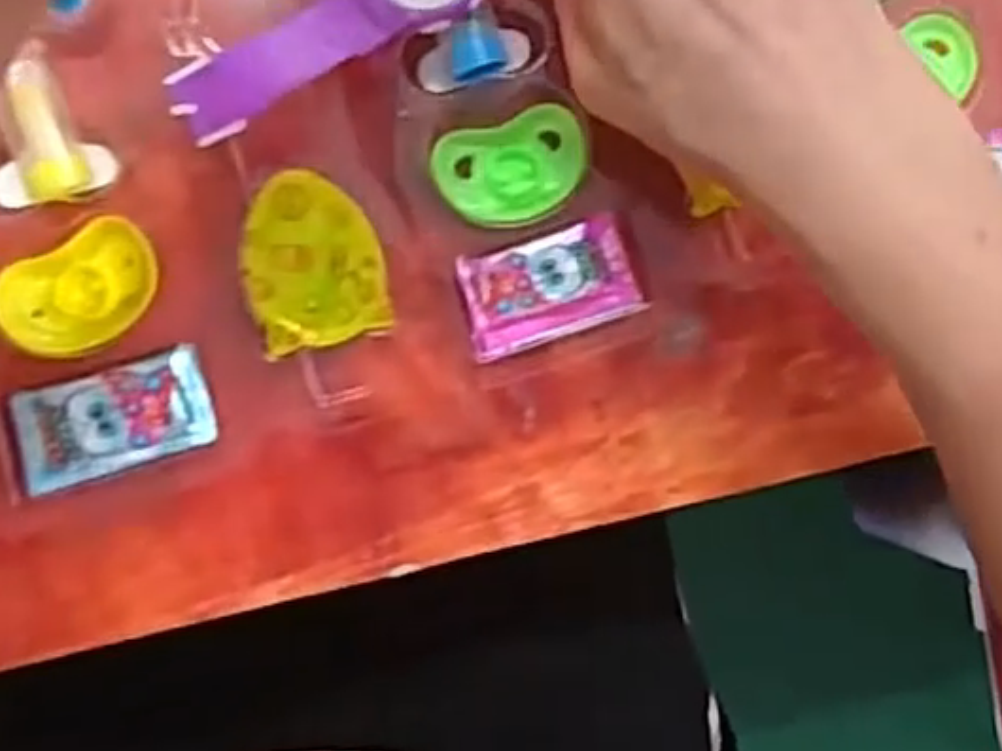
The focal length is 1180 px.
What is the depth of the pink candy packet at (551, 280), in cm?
36.7
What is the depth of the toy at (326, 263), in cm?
35.6
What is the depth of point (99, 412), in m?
0.34
